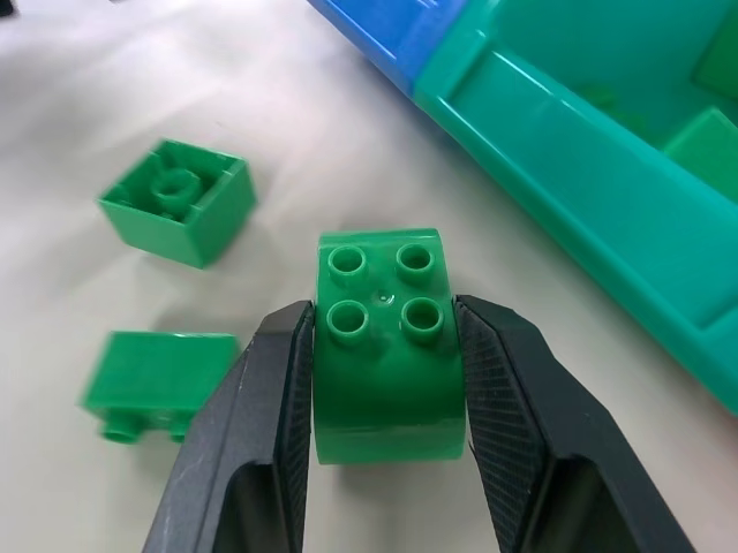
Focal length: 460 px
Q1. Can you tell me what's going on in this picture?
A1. Two dark gripper fingers are on either side of a green toy brick with a curved end, above a pale surface. Two more green bricks lie to the left, one of them with its hollow underside facing up. At the upper right is part of a teal and blue container with green pieces inside.

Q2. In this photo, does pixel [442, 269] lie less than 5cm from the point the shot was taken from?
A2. nope

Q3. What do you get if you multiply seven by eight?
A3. Fifty-six

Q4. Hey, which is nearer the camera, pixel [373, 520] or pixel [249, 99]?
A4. pixel [373, 520]

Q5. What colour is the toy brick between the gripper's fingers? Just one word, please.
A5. Green

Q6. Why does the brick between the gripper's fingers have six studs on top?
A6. It has four studs, not six.

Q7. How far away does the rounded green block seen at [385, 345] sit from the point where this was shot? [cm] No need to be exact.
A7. about 9cm

